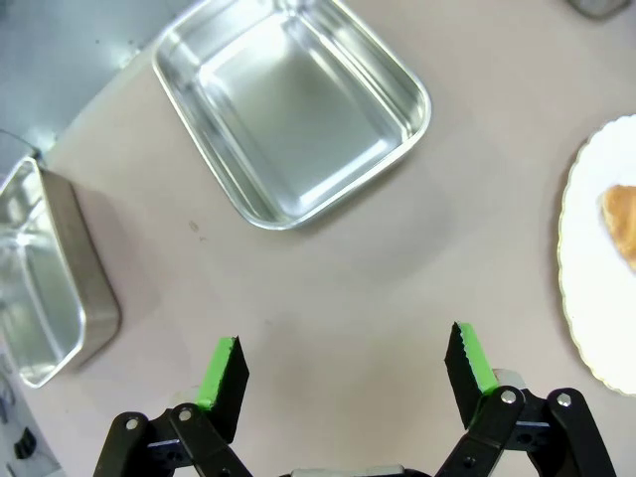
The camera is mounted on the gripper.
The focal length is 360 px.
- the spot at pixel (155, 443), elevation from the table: 16.1 cm
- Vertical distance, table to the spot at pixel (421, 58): 0.0 cm
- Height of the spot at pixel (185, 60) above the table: 3.1 cm
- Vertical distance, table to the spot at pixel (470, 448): 16.0 cm
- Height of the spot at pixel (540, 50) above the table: 0.0 cm
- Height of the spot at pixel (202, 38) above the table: 3.2 cm
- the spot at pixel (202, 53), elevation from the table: 2.2 cm
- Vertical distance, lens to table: 24.1 cm
